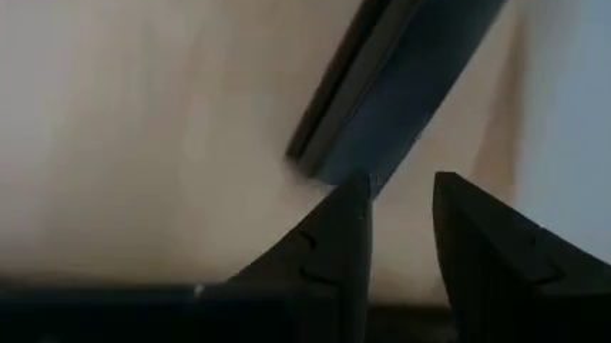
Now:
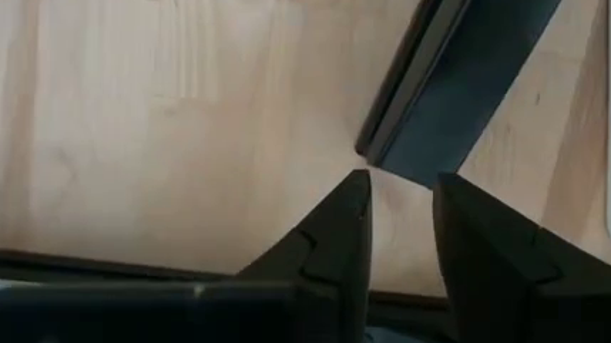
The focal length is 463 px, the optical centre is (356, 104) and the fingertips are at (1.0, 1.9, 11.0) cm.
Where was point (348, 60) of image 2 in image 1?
[277, 73]
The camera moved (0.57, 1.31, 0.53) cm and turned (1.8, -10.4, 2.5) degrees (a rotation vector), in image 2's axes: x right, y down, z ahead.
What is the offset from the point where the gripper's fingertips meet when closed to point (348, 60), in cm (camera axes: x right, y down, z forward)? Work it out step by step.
In image 1: (277, 73)
Lens distortion: small
Without the rotation = (277, 73) rotated by (-1.8, 10.4, -2.5) degrees = (361, 90)
Disparity in y = 90 - 60 = 30 px
Pixels from centre = 90 - 104 = -14 px
Depth = (focal length * move down - pixels from centre * move ahead) / disparity = (463 * 1.31 - (-14) * 0.53) / 30 = (606.53 - (-7.42)) / 30 = 613.95 / 30 = 20.5 cm
Right of the camera = (x - centre x) * depth / focal length = (348 - 356) * 20.5 / 463 = -0.4 cm
Down from the camera = (y - centre y) * depth / focal length = (60 - 104) * 20.5 / 463 = -1.9 cm
Offset = (right, down, depth) - fingertips = (-0.4, -1.9, 20.5) - (1.0, 1.9, 11.0) = (-1.4, -3.8, 9.5) cm
Would the fingertips close on that exact spot? no
